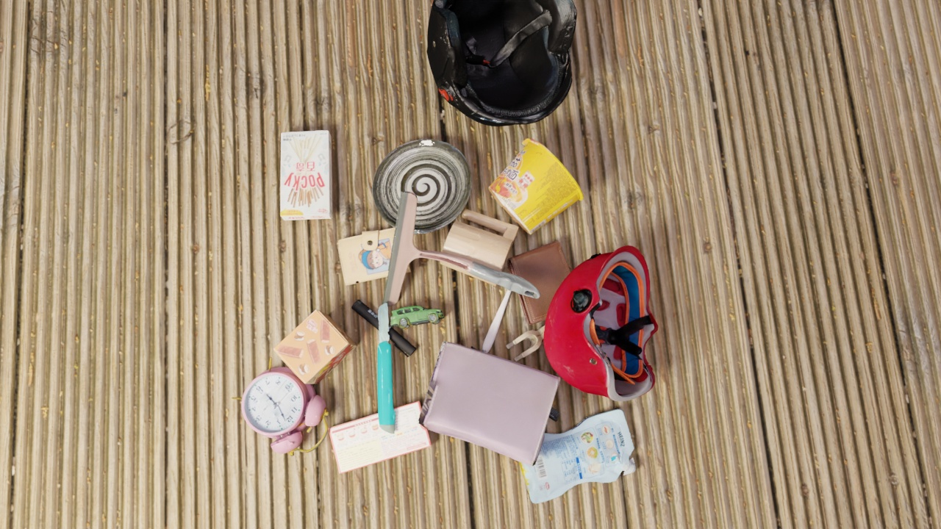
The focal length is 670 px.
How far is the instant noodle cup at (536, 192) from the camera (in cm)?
113.9
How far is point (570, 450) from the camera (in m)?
1.085
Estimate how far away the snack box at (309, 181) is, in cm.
117.5
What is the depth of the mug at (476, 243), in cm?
115.0
